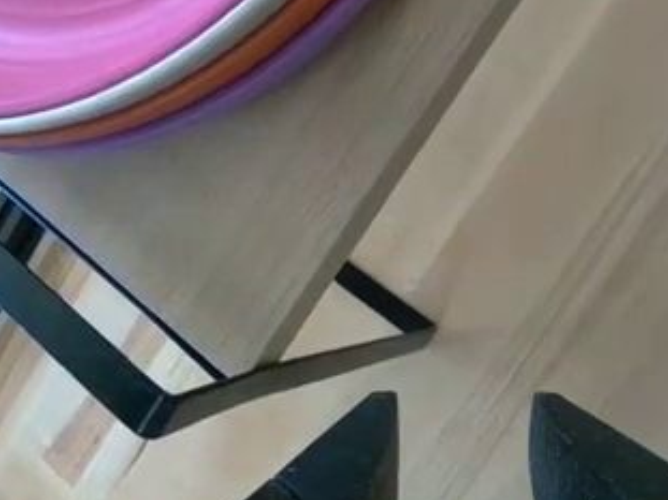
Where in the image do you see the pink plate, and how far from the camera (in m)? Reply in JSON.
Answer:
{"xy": [44, 9], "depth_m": 0.151}

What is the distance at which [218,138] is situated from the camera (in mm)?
171

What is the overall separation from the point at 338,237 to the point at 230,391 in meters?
0.044

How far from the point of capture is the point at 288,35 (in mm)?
130

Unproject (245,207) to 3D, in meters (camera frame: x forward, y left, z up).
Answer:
(0.167, 0.020, 0.010)

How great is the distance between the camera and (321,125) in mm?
161

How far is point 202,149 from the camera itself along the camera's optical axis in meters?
0.172

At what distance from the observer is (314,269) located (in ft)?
0.523

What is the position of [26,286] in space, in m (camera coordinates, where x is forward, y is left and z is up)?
(0.128, 0.053, -0.007)

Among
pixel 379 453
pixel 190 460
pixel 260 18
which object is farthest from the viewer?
pixel 190 460

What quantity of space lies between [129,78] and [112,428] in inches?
10.68

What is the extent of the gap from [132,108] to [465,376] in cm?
19.9

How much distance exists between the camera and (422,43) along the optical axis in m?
0.154

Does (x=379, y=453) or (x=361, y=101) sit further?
(x=361, y=101)

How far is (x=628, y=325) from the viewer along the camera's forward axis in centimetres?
26.5

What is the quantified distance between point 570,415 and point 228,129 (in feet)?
0.356

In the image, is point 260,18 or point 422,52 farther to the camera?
point 422,52

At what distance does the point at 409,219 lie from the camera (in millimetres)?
306
